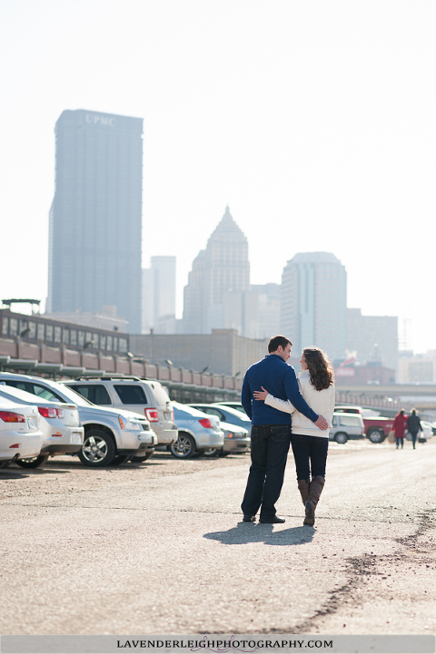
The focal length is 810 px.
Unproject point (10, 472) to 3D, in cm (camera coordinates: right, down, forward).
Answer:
(-356, 249, 1396)

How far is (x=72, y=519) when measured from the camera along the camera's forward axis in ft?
26.7

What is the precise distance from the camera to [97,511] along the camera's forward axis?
29.1 feet

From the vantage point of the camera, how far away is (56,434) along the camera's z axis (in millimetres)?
14031

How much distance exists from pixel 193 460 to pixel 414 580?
1493 cm

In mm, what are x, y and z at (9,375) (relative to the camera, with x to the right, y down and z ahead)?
(-4026, 930, 15711)

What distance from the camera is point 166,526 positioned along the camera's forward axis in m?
7.74

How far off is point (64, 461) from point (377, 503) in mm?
9281

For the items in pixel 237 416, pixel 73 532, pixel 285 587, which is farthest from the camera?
pixel 237 416

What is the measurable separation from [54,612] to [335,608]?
5.14 ft

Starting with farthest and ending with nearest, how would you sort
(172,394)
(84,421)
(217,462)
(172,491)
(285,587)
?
(172,394)
(217,462)
(84,421)
(172,491)
(285,587)

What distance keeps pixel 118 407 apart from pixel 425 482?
7.18 meters

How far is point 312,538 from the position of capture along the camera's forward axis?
7262mm

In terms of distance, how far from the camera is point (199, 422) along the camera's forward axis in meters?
20.7

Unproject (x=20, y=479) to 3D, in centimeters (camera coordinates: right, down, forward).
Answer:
(-308, 238, 1266)

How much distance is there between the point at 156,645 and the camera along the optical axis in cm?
386

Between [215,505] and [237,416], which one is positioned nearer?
[215,505]

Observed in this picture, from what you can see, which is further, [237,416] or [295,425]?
[237,416]

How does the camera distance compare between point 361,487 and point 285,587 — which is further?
point 361,487

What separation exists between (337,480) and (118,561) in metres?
9.10

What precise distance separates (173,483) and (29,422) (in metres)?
2.51

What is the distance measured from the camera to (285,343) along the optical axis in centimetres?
868

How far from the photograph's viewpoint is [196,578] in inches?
209
